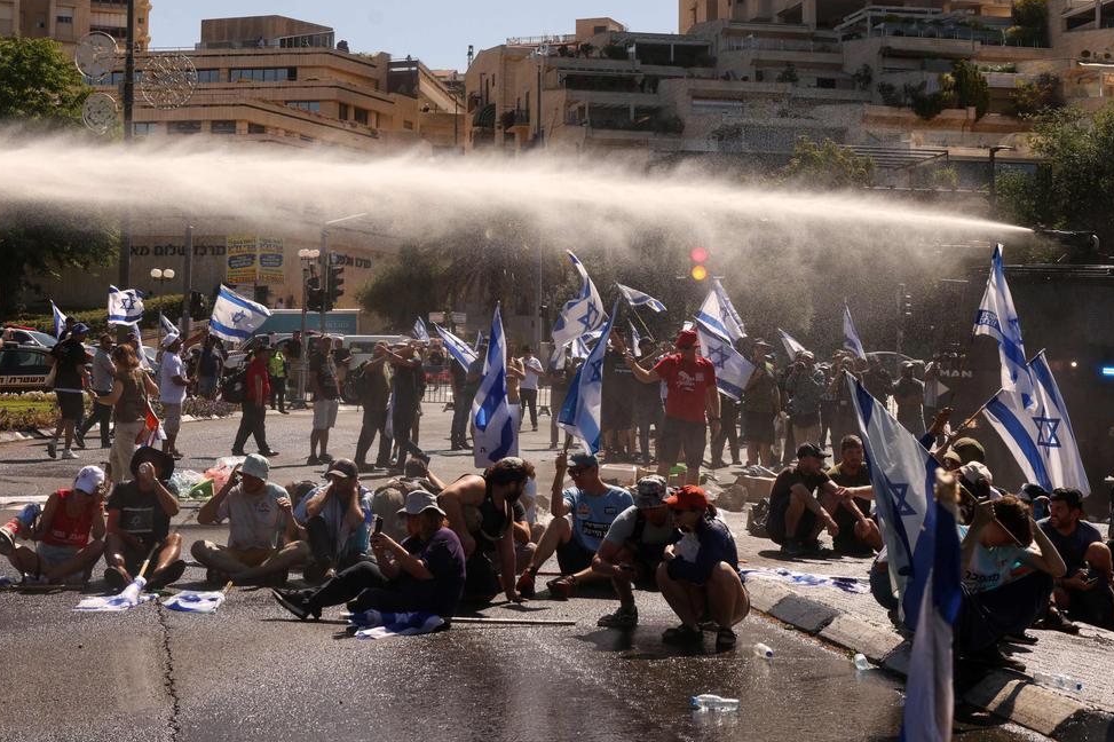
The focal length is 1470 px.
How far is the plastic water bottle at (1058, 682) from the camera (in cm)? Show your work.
Opposite edges: (1033, 674), (1084, 690)
Real size ≈ 27.0 cm
Apparent size = √((1084 − 1033)² + (690 − 674)²) = 53 px
Depth = focal length × real size / apparent size = 1470 × 27.0 / 53 = 748.9 cm
